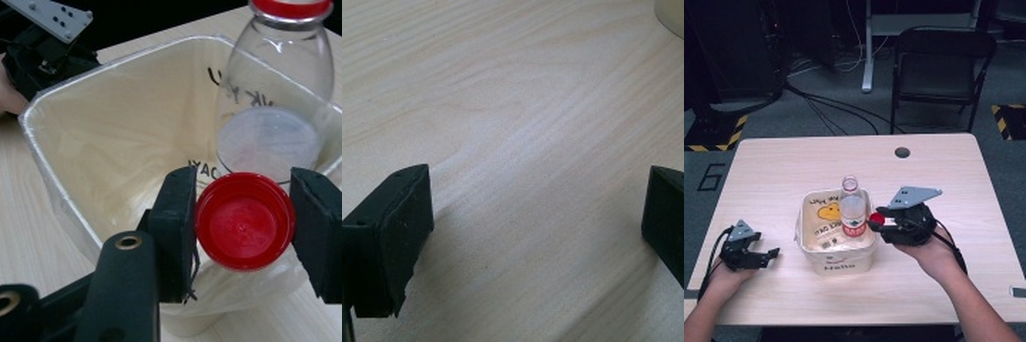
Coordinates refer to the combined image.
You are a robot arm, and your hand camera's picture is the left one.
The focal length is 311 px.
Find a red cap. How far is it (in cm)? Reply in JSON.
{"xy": [242, 220], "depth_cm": 9.4}
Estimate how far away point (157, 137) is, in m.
0.285
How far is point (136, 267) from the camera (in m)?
0.061
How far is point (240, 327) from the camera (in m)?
0.244
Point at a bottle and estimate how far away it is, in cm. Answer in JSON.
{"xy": [278, 79], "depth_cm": 13.5}
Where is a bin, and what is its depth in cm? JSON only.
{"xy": [130, 128], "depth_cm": 25.7}
